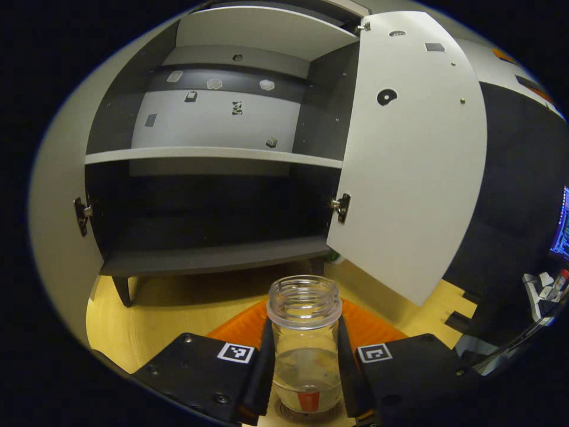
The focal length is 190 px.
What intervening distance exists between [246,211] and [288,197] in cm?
13.0

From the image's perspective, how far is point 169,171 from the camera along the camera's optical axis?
422mm

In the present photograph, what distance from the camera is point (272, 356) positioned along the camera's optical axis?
0.07m

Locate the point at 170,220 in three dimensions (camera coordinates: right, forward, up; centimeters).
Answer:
(-28.4, 40.9, -1.9)

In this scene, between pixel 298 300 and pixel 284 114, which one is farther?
pixel 284 114

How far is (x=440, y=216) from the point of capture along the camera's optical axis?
17.3 centimetres

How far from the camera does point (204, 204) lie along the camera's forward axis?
498 mm

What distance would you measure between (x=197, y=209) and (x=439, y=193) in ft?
1.77

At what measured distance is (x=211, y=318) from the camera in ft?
0.92

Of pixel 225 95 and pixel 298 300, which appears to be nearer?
pixel 298 300

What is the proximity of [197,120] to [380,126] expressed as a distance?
0.45m

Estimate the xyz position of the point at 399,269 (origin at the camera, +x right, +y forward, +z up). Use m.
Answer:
(0.165, 0.227, -0.093)

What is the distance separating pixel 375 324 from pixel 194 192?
1.673ft

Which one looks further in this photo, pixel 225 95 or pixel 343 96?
pixel 225 95

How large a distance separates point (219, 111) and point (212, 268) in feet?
1.49

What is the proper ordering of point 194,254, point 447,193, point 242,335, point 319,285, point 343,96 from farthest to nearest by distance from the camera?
1. point 343,96
2. point 194,254
3. point 447,193
4. point 319,285
5. point 242,335

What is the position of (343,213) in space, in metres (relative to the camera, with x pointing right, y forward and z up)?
(0.105, 0.326, 0.001)

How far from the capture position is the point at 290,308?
100mm

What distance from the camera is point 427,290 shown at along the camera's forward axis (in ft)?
0.59

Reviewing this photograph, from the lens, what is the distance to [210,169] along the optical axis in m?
0.47

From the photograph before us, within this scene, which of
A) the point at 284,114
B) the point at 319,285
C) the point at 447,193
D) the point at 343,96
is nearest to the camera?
the point at 319,285

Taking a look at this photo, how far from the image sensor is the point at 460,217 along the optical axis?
0.486 feet

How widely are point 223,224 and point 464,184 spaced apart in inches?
17.84
